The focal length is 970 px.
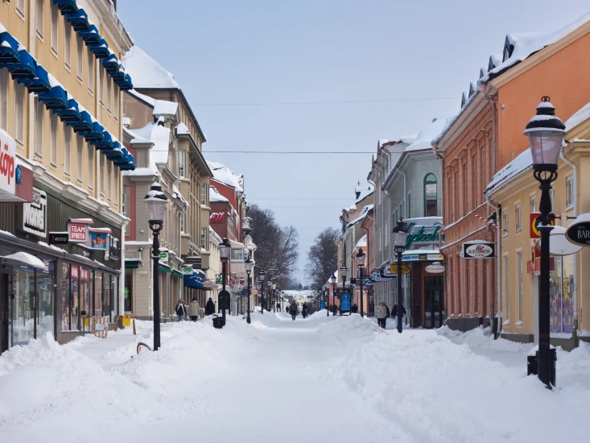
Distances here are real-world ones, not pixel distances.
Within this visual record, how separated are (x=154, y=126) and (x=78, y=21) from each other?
80.8 ft

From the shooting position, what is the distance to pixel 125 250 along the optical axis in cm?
4982

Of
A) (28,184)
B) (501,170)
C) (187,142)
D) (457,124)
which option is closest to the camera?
(28,184)

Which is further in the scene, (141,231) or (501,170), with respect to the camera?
(141,231)

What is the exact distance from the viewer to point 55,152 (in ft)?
90.0

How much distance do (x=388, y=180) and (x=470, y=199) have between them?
909 inches

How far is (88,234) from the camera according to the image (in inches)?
1161

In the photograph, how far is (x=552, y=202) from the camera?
24.6m

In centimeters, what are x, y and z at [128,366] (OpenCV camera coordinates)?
(-255, 223, 1487)

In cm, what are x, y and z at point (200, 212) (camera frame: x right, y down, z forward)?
(-716, -70, 7376)

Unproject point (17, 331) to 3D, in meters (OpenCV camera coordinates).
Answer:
(-6.61, 2.61, 23.10)

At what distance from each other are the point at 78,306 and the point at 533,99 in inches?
623

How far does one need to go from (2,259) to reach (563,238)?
39.0 feet

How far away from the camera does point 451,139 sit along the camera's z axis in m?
40.4

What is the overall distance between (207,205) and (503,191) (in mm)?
49329

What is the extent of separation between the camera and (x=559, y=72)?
96.0 ft

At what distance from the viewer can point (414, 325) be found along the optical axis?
51.4m

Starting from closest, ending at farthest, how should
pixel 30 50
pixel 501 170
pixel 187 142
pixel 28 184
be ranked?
pixel 28 184, pixel 30 50, pixel 501 170, pixel 187 142

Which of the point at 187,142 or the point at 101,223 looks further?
the point at 187,142

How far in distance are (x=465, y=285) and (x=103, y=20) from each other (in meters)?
17.1

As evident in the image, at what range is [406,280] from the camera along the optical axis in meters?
54.6

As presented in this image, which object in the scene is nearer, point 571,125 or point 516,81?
point 571,125

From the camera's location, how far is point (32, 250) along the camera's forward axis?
24.3 m
